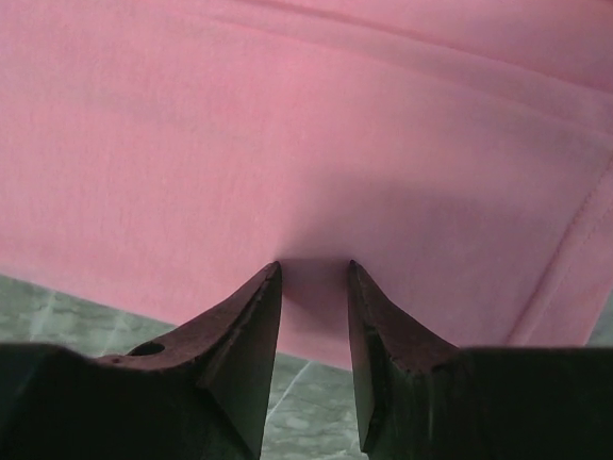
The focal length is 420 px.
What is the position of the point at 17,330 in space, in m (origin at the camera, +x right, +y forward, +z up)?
(-0.125, 0.186, -0.043)

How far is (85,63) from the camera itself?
0.437ft

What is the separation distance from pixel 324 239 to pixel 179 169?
5.4 cm

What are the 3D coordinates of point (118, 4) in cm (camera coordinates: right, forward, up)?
(-5.6, 12.5, 6.7)

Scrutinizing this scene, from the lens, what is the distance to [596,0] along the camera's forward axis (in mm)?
105

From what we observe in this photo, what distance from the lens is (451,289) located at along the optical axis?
0.475ft

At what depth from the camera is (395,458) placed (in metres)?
0.066

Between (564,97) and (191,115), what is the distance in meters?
0.114

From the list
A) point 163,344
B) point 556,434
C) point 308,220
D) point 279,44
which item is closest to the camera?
point 556,434

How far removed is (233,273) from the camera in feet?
0.513

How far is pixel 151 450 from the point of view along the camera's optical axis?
5.6cm

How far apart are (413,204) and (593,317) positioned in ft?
0.259

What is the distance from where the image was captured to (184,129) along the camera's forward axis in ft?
0.450

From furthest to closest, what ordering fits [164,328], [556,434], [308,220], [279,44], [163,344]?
[164,328] → [308,220] → [279,44] → [163,344] → [556,434]

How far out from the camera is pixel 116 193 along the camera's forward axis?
150 mm

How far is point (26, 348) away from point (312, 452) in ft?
0.604

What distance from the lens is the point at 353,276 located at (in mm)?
131

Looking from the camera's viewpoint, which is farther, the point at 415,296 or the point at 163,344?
the point at 415,296

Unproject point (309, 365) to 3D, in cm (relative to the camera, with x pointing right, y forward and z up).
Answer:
(0.1, 17.2, -5.5)

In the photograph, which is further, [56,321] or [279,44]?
[56,321]

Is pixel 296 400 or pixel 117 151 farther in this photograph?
pixel 296 400

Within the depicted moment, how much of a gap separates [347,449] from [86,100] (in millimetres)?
175

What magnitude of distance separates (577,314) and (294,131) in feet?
0.386
